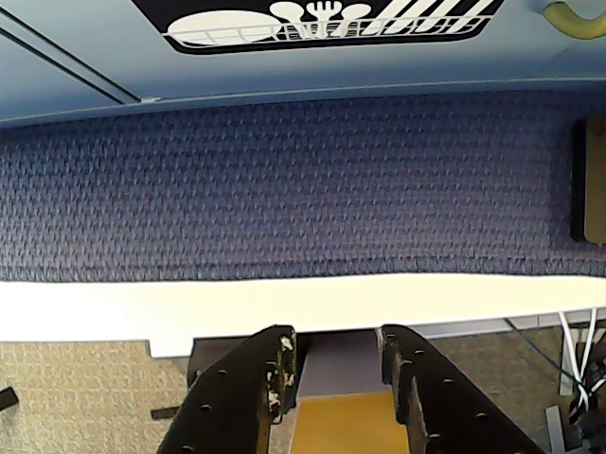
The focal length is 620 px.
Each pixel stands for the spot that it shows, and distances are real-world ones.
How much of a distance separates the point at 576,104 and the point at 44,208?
337 millimetres

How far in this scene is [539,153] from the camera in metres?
0.375

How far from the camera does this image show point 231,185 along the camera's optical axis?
375mm

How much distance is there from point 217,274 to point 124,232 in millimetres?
63

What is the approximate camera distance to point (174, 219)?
37.7 centimetres

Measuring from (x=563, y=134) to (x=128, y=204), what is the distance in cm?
27.1

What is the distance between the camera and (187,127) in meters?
0.374

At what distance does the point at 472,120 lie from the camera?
1.224 feet

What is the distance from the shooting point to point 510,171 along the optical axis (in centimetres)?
37.5

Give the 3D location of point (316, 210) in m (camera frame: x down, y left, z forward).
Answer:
(-0.008, 0.005, 0.376)

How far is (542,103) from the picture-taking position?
1.227ft

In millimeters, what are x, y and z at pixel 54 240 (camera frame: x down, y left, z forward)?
(10, 169, 379)

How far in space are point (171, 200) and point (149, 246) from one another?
3.2 centimetres

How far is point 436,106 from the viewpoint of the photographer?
37.3 cm
